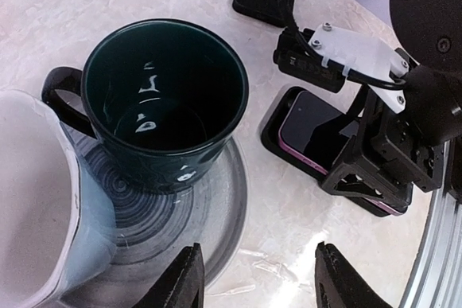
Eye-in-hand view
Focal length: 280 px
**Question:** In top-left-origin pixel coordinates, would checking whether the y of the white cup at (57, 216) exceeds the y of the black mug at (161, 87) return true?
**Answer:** Yes

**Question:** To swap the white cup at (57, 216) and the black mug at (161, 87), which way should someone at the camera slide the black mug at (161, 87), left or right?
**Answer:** Left

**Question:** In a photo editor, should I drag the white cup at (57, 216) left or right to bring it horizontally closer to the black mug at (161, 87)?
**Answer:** Right

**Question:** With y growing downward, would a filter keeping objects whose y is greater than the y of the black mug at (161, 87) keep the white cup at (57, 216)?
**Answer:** Yes

